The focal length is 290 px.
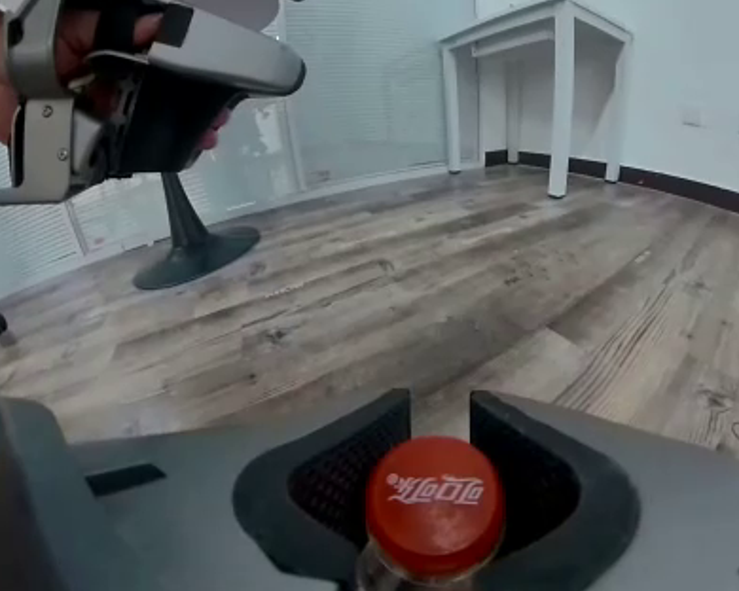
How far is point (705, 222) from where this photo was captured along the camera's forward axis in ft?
1.721

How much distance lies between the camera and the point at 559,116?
71.2cm

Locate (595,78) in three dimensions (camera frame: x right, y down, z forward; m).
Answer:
(1.049, -1.039, 0.850)

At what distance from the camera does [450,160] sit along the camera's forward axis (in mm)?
1454

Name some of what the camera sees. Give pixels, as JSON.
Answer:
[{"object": "red cap", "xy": [434, 497]}]

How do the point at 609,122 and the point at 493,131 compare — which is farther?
the point at 493,131

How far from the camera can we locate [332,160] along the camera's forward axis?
1309 millimetres

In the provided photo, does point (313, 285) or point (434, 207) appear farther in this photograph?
point (434, 207)

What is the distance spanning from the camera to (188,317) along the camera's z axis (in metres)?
0.595

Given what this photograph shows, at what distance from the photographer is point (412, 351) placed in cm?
40.9

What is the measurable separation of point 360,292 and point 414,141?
3.850 feet

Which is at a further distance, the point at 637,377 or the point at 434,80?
the point at 434,80

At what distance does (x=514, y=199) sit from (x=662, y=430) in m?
0.912

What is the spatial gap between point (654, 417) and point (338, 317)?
1.580 feet

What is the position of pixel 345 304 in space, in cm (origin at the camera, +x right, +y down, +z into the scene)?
(-4.4, 1.6, 54.4)

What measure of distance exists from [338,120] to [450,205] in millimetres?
723

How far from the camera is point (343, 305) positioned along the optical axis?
539 mm

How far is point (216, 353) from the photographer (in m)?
0.483
